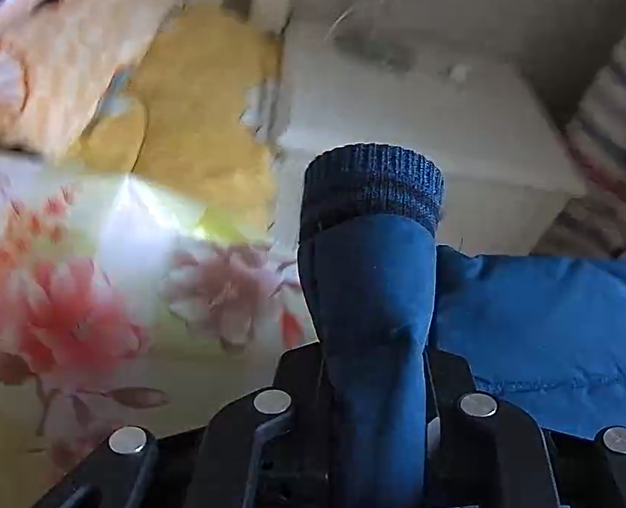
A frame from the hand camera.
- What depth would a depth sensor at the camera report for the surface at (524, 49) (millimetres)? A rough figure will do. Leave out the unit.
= 863
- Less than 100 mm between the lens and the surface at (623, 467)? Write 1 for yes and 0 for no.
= 1
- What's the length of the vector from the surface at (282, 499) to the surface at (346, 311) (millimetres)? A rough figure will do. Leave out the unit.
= 39
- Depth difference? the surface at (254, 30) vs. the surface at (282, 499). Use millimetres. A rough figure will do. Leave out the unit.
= 698
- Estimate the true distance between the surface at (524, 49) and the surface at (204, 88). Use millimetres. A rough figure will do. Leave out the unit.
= 686
